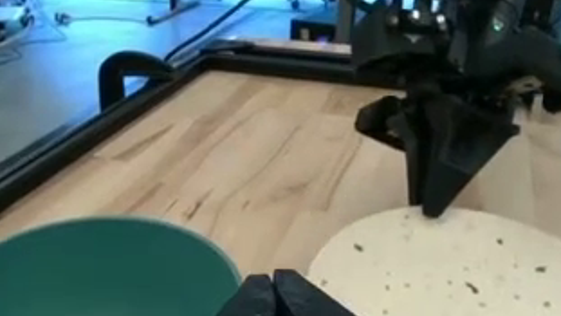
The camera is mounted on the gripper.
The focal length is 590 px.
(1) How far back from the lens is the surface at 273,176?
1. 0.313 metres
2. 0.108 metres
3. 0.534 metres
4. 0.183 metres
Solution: 3
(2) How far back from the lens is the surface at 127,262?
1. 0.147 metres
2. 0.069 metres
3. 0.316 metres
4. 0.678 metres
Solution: 3
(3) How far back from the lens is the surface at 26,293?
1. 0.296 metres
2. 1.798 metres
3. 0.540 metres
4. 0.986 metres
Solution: 1
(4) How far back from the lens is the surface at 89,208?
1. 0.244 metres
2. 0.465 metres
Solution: 2
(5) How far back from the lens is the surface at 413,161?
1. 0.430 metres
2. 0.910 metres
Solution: 1
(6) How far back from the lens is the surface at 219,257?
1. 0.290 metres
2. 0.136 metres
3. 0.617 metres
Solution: 1
